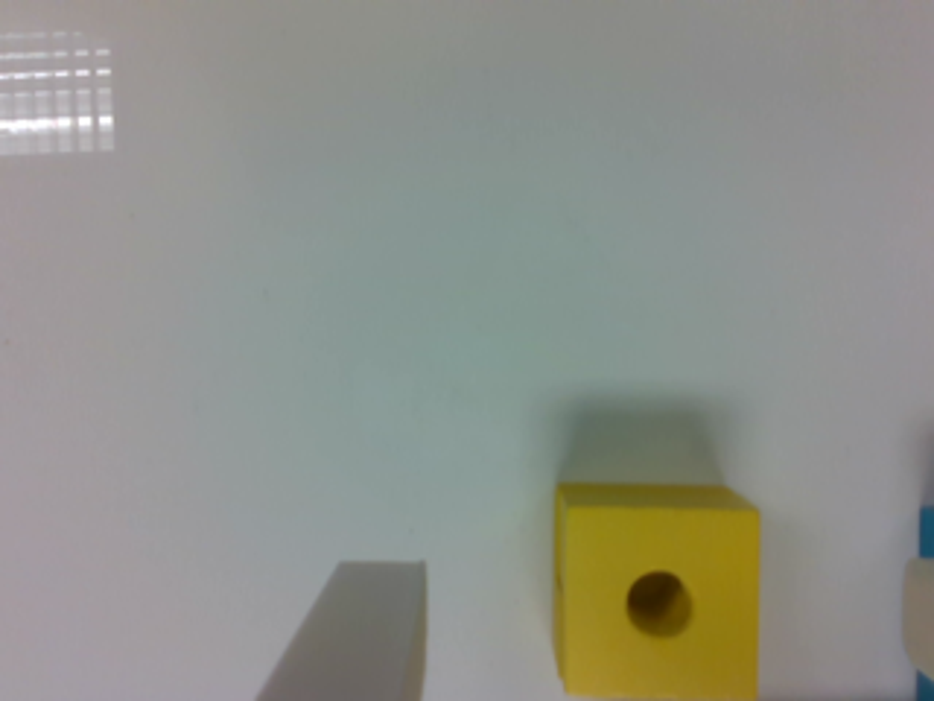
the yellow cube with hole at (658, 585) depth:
25 cm
